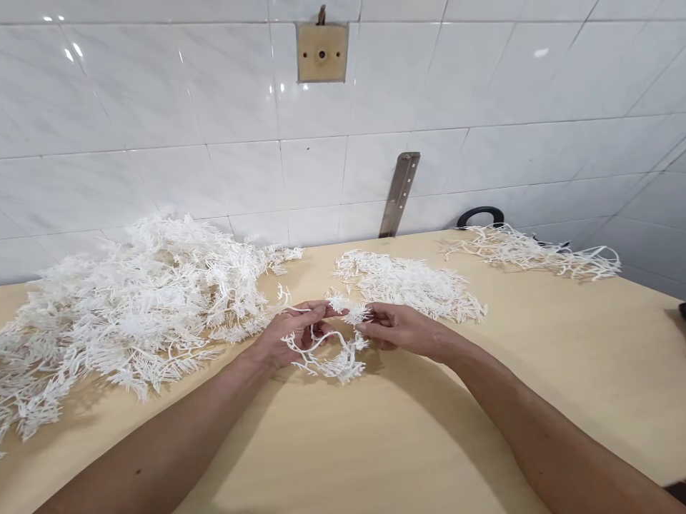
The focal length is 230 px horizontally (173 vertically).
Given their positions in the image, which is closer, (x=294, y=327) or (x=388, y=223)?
(x=294, y=327)

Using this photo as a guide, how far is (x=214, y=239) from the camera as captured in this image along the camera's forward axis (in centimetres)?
40.4

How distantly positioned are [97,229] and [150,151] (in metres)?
0.281

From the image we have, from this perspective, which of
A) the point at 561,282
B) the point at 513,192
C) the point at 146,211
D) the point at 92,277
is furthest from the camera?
the point at 513,192

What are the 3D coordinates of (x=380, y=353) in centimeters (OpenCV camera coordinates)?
(5.4, 20.1, 37.7)

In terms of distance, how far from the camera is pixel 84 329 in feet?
0.925

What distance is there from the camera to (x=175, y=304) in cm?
29.4

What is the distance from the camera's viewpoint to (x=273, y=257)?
566 millimetres

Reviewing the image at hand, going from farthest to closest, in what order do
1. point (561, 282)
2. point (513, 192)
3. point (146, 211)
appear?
point (513, 192) > point (561, 282) > point (146, 211)

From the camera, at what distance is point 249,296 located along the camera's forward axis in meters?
0.416

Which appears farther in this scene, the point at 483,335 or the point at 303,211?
the point at 303,211

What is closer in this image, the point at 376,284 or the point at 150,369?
the point at 150,369

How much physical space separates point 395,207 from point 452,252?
0.215 meters

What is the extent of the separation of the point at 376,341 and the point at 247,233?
439 millimetres

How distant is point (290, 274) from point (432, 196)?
0.501 metres

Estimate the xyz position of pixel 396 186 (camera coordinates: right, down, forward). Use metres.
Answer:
(0.131, -0.244, 0.642)

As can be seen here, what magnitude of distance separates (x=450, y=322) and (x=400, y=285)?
0.114 metres

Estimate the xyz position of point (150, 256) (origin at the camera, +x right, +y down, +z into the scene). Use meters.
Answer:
(-0.370, -0.002, 0.365)

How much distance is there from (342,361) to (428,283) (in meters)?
0.290

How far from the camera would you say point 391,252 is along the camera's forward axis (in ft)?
2.206

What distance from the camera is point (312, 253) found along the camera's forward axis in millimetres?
612

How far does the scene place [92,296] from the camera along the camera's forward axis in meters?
0.307

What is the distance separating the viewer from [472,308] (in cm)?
49.8
